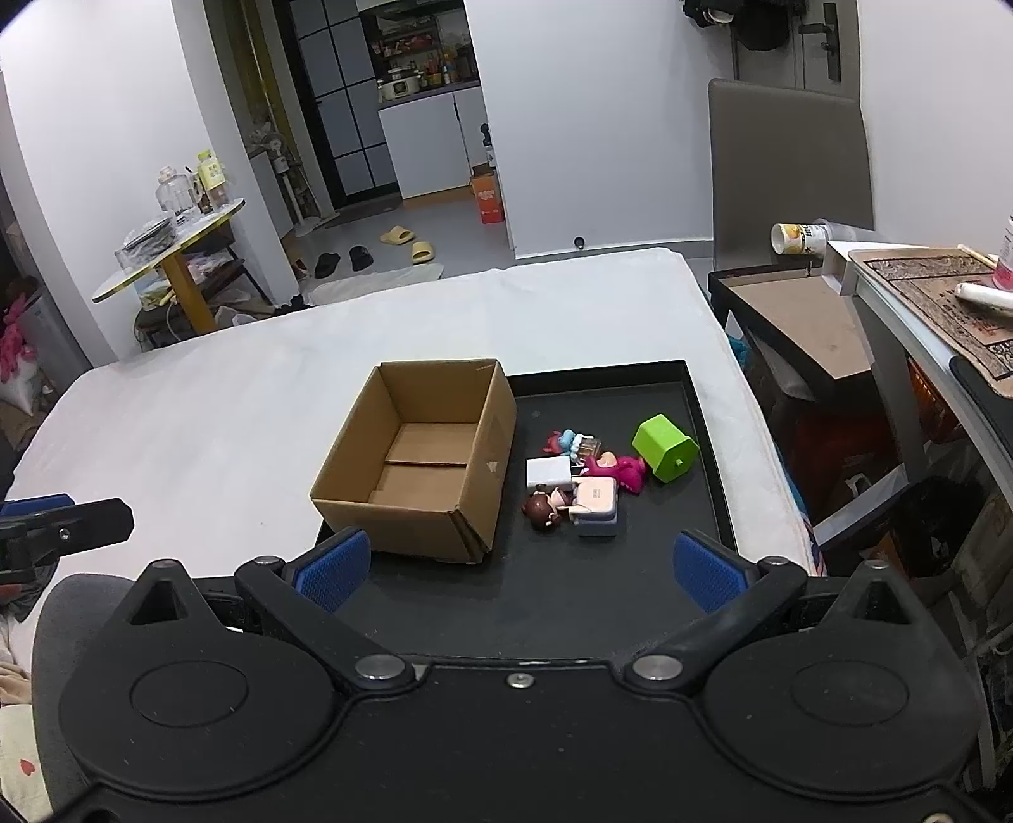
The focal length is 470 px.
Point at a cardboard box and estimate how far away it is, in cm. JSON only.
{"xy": [413, 470], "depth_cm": 52.1}
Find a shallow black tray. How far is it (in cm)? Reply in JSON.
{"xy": [554, 596], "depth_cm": 39.8}
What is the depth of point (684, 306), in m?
0.684
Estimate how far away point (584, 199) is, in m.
1.605
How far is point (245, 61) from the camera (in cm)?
211.9
